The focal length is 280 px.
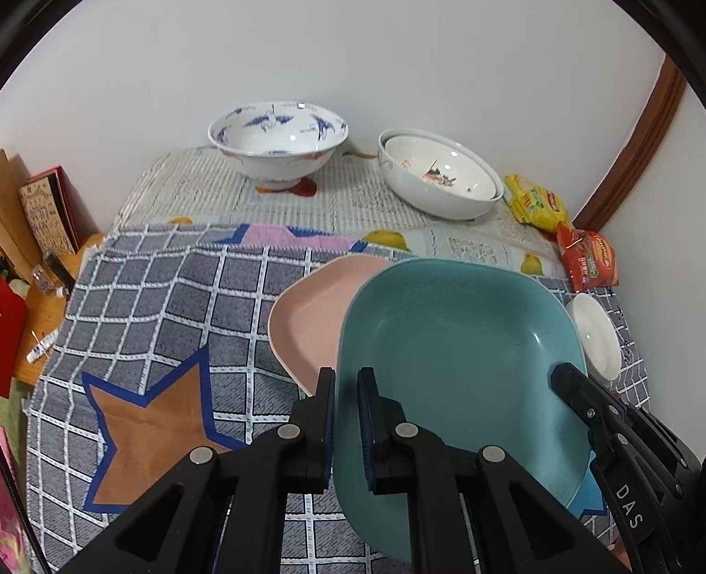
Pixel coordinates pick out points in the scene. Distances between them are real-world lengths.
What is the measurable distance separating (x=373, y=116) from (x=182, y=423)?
480 mm

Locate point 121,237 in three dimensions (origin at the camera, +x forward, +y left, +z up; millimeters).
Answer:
(258, 282, 66)

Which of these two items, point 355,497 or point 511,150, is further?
point 511,150

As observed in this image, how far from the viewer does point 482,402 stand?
13.4 centimetres

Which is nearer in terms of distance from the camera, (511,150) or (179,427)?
(179,427)

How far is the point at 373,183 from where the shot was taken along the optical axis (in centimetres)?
40.8

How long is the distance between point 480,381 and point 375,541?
0.325 ft

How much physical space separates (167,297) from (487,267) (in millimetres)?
250

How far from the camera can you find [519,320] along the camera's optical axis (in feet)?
0.495

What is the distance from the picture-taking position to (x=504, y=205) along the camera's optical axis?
0.473 metres

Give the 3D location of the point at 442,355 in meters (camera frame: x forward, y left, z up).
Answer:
(0.143, -0.048, -0.036)

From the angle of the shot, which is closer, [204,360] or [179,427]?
[179,427]

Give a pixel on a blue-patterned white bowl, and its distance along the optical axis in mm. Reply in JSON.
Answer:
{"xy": [278, 138], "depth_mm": 383}

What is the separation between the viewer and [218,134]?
0.991 feet

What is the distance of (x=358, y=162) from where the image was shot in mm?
438

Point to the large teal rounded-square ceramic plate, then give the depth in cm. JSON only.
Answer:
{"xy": [460, 353], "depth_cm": 14.5}

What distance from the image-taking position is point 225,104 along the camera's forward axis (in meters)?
0.352

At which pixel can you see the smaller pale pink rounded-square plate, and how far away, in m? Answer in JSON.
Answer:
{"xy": [310, 316], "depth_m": 0.247}

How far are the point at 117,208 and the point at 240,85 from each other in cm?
38.4

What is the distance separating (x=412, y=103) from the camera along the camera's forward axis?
39.1cm

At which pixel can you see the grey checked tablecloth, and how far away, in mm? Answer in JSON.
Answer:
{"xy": [174, 297], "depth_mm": 215}
